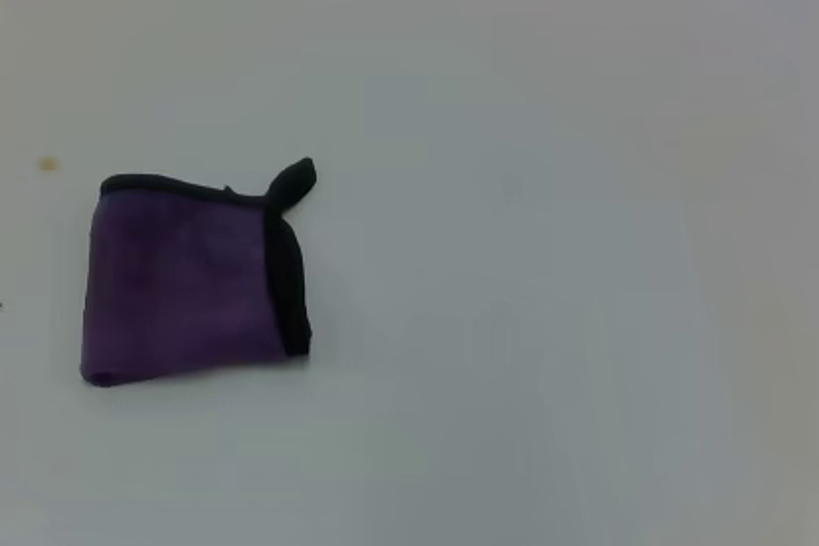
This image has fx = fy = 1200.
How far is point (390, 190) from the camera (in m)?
0.623
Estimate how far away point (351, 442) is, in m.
0.545
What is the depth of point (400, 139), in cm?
64.3
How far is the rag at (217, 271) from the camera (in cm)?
58.0
